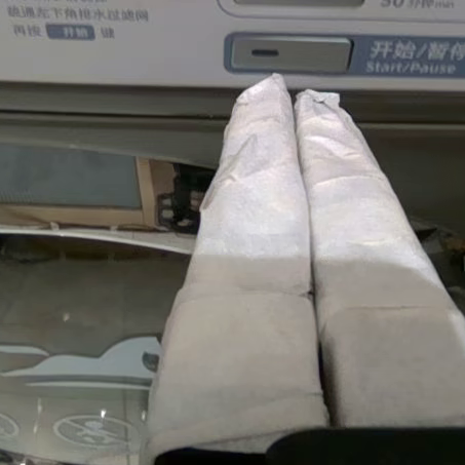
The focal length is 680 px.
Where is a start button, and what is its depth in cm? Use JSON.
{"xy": [288, 55], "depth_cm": 16.6}
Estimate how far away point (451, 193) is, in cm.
20.2
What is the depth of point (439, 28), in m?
0.161
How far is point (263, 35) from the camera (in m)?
0.162
